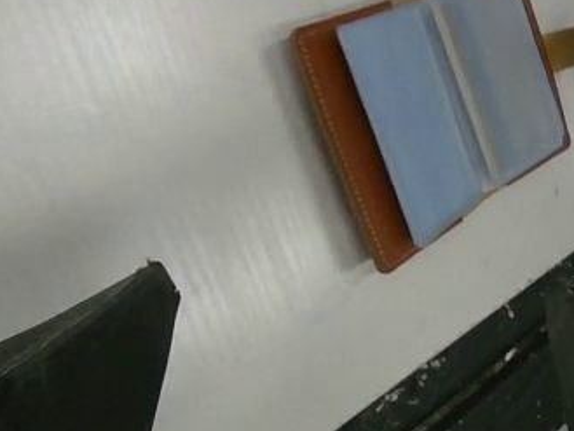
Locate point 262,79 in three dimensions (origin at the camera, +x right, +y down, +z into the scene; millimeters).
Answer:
(-9, -53, 270)

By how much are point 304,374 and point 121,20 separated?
0.149 meters

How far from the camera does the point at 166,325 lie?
151 mm

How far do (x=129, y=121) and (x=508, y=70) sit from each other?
0.185 meters

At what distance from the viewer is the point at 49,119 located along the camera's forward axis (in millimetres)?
232

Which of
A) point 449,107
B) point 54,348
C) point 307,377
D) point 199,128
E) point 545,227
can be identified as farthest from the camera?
point 545,227

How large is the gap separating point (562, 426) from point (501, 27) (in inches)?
8.56

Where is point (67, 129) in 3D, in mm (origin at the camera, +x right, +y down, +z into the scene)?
(-71, -28, 234)

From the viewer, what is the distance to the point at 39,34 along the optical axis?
231 mm

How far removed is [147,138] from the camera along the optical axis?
24.7 cm

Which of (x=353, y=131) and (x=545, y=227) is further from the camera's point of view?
(x=545, y=227)

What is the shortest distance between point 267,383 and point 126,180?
9.3 cm

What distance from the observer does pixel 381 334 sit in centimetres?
29.6

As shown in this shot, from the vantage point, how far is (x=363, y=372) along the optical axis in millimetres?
290

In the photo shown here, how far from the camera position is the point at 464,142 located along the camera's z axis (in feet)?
1.000

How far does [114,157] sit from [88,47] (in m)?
0.037

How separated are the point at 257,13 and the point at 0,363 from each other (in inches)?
7.84

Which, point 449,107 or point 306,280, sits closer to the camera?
point 306,280

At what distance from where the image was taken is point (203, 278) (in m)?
0.256

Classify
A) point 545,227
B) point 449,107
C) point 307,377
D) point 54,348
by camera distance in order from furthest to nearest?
point 545,227
point 449,107
point 307,377
point 54,348

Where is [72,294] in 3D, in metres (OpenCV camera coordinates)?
(-0.069, 0.025, 0.234)

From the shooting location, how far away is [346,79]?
27.1 cm

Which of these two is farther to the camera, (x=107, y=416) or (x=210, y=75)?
(x=210, y=75)
